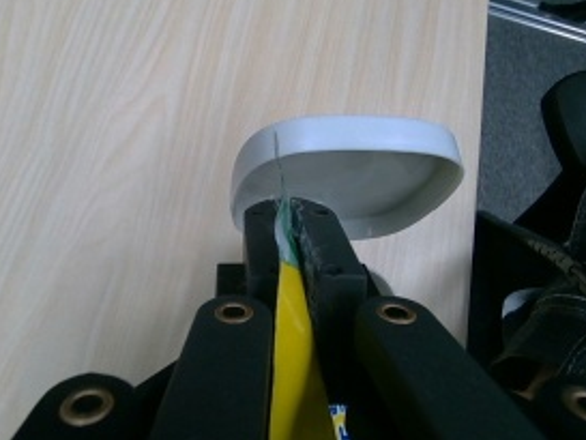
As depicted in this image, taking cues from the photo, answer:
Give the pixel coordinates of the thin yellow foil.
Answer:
(288, 370)

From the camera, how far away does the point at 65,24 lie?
0.328 meters

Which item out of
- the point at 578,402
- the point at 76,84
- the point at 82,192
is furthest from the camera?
the point at 76,84

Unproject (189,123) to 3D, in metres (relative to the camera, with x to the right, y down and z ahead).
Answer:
(-0.073, -0.068, 0.323)

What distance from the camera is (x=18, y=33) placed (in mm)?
318

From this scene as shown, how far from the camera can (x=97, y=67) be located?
12.68 inches

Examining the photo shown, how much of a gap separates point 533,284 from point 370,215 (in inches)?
10.03

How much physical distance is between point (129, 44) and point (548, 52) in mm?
1325

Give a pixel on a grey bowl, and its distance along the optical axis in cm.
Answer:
[346, 170], 16.3 cm

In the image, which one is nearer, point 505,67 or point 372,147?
point 372,147

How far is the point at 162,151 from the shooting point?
312 mm

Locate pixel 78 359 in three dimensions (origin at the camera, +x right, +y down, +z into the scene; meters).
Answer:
(-0.125, 0.082, 0.262)

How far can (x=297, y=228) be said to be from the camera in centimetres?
10.7

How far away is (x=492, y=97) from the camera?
124.1 centimetres

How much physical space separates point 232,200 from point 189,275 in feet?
0.464

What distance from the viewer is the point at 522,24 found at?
1340 millimetres

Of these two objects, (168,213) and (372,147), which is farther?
(168,213)

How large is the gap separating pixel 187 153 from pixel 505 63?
121.4cm

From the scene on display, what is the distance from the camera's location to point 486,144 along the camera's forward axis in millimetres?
1196
